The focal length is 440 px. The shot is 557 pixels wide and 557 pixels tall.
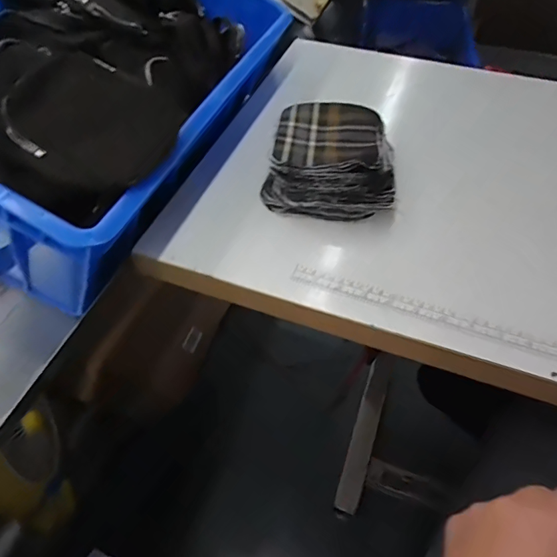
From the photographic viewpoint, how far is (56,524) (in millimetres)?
683

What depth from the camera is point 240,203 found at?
19.92 inches

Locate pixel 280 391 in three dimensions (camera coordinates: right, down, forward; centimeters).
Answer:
(0.4, 28.9, 113.6)

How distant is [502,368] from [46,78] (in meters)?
0.476

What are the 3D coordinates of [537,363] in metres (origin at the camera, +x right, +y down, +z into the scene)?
(0.225, 0.074, 0.385)

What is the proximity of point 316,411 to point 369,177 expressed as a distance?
79.9cm

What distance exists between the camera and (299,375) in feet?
3.688

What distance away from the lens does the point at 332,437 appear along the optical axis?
3.661 feet

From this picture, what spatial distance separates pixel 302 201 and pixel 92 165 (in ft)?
0.685

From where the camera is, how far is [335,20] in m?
1.265

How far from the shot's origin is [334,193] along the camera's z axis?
18.56 inches

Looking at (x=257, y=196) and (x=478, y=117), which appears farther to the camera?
(x=478, y=117)

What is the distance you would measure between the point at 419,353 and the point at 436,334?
2.4 centimetres

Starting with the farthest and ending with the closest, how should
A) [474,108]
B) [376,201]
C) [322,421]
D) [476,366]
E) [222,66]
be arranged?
1. [322,421]
2. [474,108]
3. [222,66]
4. [376,201]
5. [476,366]

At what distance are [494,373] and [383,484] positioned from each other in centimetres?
66.5

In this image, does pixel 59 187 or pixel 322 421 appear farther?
pixel 322 421

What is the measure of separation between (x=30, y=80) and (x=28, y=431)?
52.2 cm

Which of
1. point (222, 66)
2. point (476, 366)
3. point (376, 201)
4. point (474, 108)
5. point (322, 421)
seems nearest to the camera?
point (476, 366)

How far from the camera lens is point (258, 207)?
19.82 inches

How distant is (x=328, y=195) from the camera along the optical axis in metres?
0.474

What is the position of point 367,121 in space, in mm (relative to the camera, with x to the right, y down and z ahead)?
(105, -184, 519)

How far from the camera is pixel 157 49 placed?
57.4cm

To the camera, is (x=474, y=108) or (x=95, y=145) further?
(x=474, y=108)
